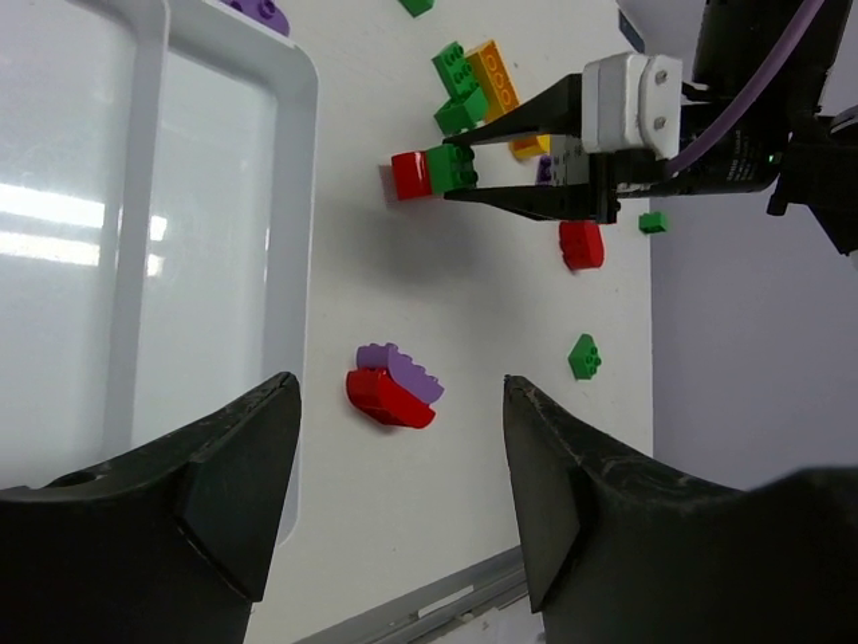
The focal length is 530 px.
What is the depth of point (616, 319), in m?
0.702
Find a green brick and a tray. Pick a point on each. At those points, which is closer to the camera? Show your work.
Green brick: pixel (585, 361), depth: about 59.4 cm
Tray: pixel (158, 117), depth: about 23.7 cm
Compare the depths: 23.7 < 59.4
Closer: tray
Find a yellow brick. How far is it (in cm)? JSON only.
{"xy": [489, 70], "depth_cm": 46.1}
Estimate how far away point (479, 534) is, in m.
0.466
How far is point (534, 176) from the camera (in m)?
0.553
